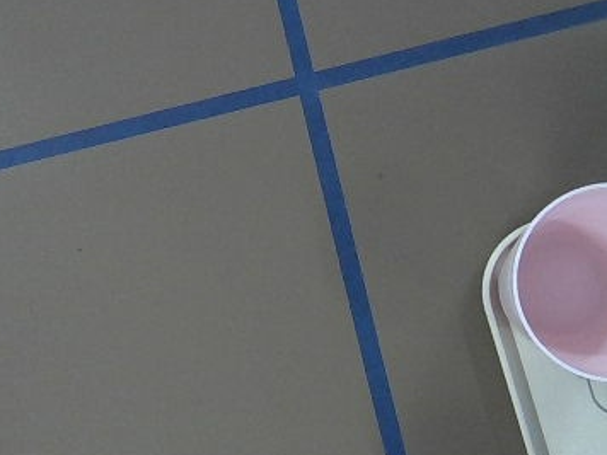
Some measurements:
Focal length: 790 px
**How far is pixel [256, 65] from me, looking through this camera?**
approximately 408 mm

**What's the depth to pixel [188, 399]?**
approximately 393 mm

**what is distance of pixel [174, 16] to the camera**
approximately 413 mm

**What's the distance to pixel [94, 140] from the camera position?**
approximately 407 mm

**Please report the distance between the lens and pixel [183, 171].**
approximately 404 mm

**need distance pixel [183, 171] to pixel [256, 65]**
approximately 66 mm

